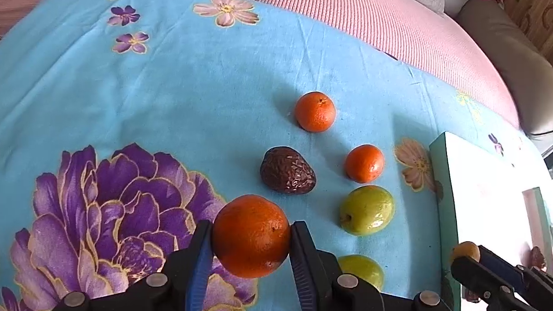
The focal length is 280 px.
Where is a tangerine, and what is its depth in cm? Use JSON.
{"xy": [249, 239], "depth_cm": 10.1}
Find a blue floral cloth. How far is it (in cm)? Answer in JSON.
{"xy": [131, 106], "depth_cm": 22.5}
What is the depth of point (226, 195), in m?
0.202
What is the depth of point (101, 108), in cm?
21.6
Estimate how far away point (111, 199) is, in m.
0.177
